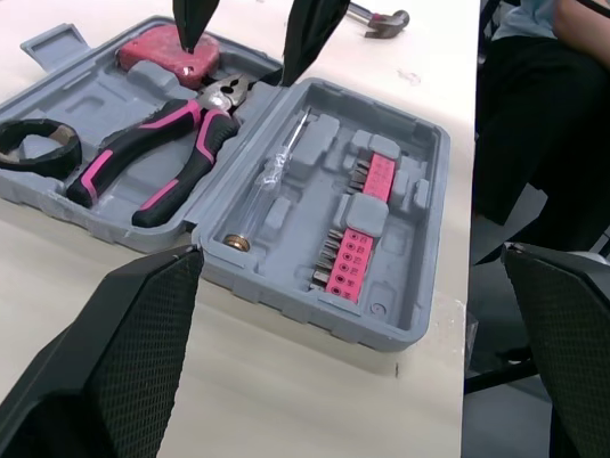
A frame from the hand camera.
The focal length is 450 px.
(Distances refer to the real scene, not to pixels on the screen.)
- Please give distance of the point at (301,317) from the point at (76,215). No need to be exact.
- about 0.12 m
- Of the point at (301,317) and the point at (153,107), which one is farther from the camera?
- the point at (153,107)
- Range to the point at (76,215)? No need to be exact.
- about 0.22 m
